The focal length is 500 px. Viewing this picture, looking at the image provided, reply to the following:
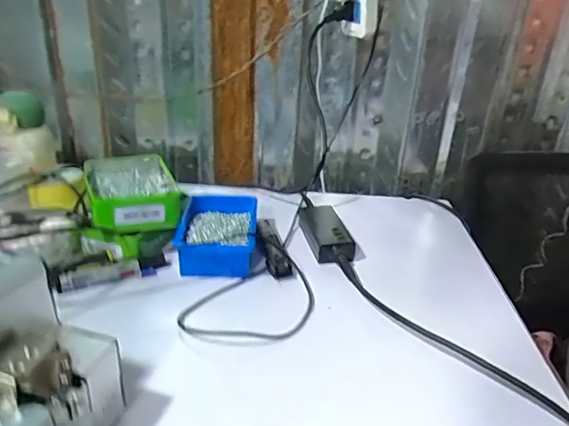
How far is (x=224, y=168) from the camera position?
0.952m

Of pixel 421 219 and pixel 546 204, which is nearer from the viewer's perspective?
pixel 421 219

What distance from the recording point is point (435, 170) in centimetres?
93.4

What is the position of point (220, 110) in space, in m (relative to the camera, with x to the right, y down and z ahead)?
(-0.110, -0.176, 0.850)

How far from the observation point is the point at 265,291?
0.608 metres

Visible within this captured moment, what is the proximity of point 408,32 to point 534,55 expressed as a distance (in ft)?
0.718

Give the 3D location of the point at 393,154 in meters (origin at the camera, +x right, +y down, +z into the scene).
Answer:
(0.210, -0.114, 0.963)

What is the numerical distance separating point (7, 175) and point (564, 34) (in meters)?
0.914

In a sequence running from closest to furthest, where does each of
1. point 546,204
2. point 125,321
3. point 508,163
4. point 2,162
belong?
point 125,321
point 2,162
point 508,163
point 546,204

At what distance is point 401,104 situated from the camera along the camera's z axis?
0.930 m

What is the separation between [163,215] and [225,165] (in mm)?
330

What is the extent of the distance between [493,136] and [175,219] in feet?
1.980

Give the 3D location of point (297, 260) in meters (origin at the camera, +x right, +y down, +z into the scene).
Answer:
(0.017, 0.065, 0.674)

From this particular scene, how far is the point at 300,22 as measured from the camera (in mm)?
762

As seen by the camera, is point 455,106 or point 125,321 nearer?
point 125,321

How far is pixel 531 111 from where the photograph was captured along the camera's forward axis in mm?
905

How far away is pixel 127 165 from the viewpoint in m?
0.742

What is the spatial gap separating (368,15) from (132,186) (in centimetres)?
45.1

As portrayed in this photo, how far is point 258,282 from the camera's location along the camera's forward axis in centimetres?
62.2

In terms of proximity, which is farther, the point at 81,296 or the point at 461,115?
the point at 461,115

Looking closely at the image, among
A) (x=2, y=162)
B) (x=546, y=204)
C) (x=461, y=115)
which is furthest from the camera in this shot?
(x=546, y=204)

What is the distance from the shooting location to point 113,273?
0.604 m

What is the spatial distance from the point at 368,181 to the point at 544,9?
0.410 meters
